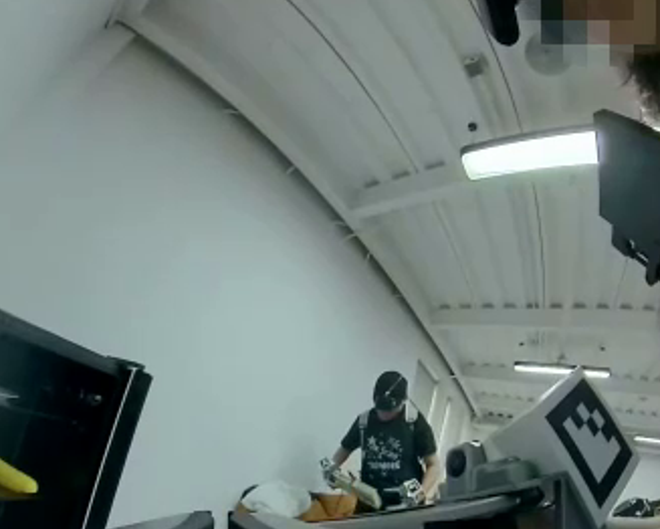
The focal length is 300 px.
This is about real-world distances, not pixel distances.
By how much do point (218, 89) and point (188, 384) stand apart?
1.71 meters

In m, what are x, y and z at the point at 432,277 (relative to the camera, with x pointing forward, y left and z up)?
(3.293, -1.049, -0.107)

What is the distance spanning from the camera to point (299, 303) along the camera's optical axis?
6.722 ft

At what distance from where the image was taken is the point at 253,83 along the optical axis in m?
1.89

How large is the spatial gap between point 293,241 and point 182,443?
1.45 metres

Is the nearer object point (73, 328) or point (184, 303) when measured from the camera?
point (73, 328)

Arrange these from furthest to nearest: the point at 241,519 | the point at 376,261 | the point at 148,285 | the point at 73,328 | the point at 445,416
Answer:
the point at 445,416, the point at 376,261, the point at 148,285, the point at 73,328, the point at 241,519

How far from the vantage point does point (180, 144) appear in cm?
155.4

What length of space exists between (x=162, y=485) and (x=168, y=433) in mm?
279

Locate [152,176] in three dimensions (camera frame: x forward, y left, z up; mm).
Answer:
(1375, 830, 484)

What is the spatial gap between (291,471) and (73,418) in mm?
1661

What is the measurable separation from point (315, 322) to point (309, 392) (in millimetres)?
498

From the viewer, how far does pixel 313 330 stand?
2.13m

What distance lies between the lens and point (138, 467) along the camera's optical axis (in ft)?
3.15

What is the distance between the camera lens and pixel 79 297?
967mm

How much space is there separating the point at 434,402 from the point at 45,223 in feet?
15.21

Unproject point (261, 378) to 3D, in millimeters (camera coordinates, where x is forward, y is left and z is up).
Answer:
(1669, 380, -658)

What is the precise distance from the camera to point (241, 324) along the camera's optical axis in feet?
5.33

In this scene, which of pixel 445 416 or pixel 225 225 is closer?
pixel 225 225

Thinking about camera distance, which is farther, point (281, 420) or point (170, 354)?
point (281, 420)

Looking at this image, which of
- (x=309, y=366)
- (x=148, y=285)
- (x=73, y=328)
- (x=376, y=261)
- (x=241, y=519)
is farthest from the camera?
(x=376, y=261)

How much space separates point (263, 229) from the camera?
6.280ft

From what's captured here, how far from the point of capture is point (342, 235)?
2.62 metres
